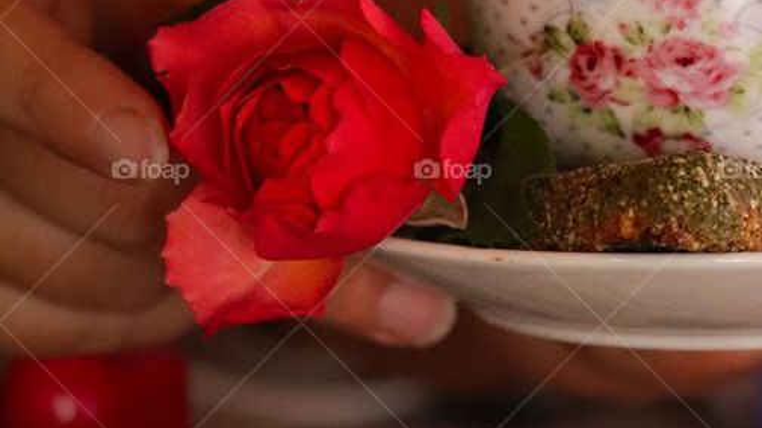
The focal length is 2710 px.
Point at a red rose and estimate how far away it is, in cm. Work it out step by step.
Location: (304, 142)
Edge pixels: (177, 286), (425, 15)
Span in the image = sqrt((425 - 177)**2 + (286 - 15)**2) = 367 px
True span ~ 6.4 cm
Depth = focal length * true span / span in the image = 2710 * 6.4 / 367 = 47.3 cm
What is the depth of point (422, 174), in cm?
46.8
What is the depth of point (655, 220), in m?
0.46
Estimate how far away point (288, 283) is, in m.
0.48
